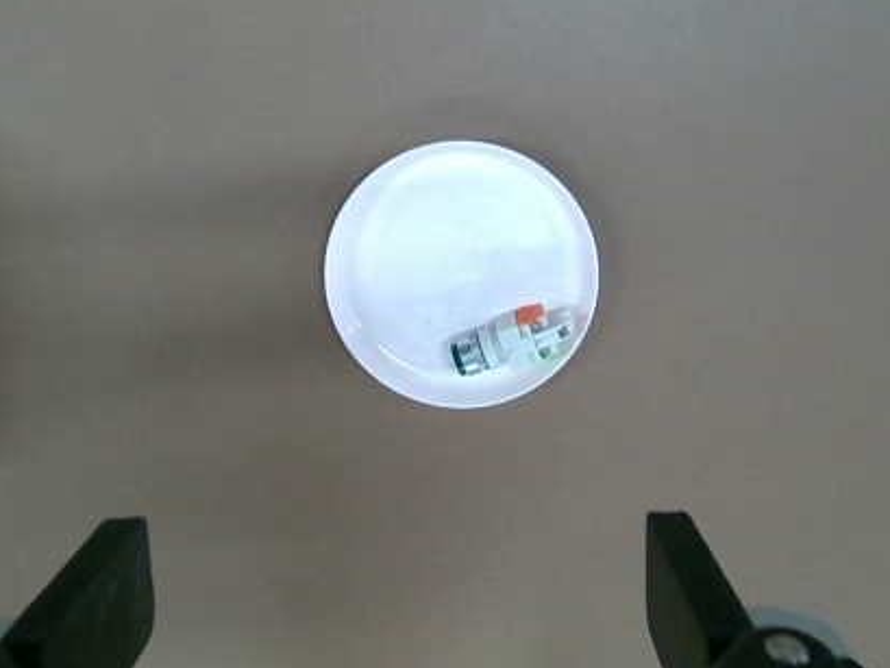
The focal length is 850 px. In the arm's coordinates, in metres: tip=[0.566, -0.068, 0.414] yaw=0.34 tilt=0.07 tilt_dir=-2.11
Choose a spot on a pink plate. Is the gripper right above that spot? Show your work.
Pink plate: at (449, 242)
Where the gripper would land: (466, 212)
Gap right in the picture ≈ -0.011 m
Gap up in the picture ≈ -0.020 m
Picture right, in the arm's axes = (cos(yaw), sin(yaw)) = (cos(0.34), sin(0.34)) = (0.943, 0.333)
Picture up, in the arm's axes = (-sin(yaw), cos(yaw)) = (-0.333, 0.943)
Move = gap right × picture right + gap up × picture up = -0.011 × (0.943, 0.333) + (-0.020) × (-0.333, 0.943) = (-0.004, -0.023) m
Target = tip + move = (0.566, -0.068) + (-0.004, -0.023) = (0.562, -0.091) m
Distance to move = √((-0.004)² + (-0.023)²) = 0.023 m
Lined up (within 0.02 m)? 0.023 ≥ 0.02, so no
